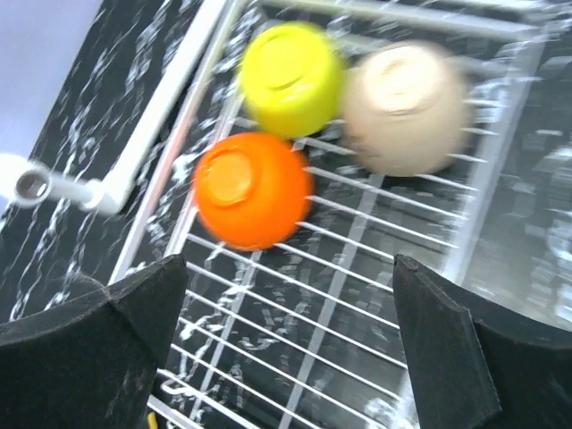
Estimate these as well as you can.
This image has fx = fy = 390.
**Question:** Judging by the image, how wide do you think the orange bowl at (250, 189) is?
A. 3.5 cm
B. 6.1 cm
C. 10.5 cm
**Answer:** C. 10.5 cm

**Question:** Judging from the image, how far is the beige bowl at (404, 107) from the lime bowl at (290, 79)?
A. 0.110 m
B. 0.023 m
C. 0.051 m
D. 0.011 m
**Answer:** A. 0.110 m

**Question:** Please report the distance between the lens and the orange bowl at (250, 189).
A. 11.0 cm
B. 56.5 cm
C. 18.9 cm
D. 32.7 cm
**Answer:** D. 32.7 cm

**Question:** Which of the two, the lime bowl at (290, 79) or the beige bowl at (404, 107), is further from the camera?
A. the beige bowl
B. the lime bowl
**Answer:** B. the lime bowl

